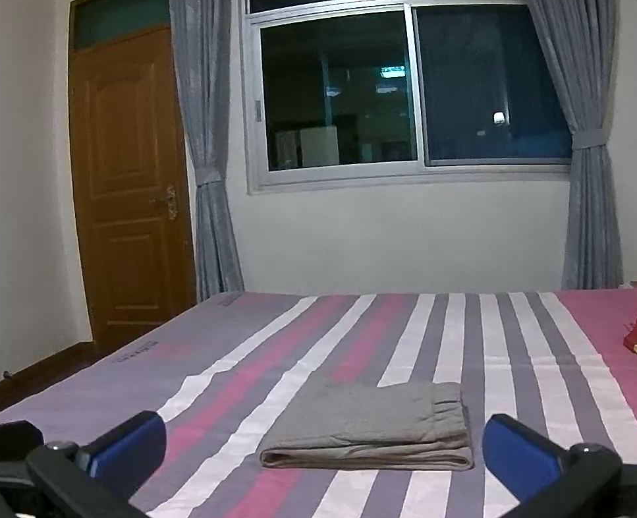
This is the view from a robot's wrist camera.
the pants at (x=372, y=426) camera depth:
0.69 metres
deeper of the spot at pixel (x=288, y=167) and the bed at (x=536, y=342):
The spot at pixel (x=288, y=167)
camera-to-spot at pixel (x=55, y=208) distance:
2.57 metres
